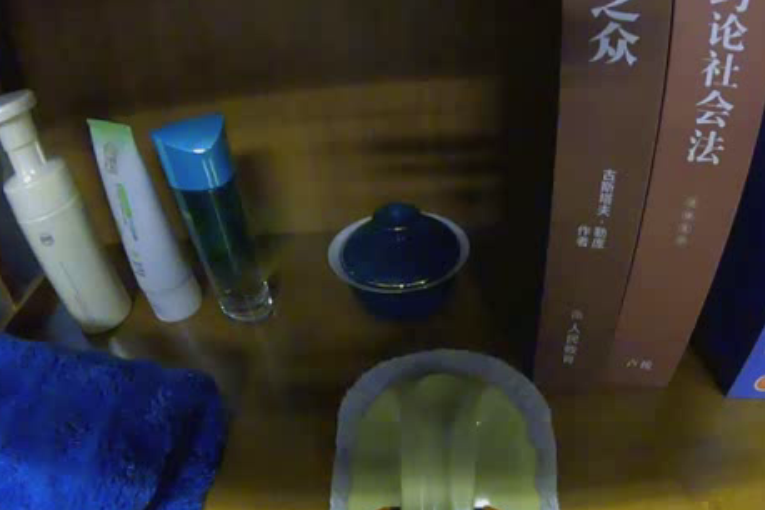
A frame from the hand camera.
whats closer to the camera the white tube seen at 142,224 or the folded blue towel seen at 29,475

I'd say the folded blue towel.

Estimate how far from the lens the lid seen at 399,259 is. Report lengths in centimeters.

Looks like 28.6 cm.

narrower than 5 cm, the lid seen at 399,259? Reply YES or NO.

NO

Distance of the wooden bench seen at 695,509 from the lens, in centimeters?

The camera is 21.0 cm from the wooden bench seen at 695,509.

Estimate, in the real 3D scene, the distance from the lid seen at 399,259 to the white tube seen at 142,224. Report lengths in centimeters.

Approximately 14.8 cm.

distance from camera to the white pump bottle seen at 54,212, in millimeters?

The white pump bottle seen at 54,212 sits about 254 mm away.

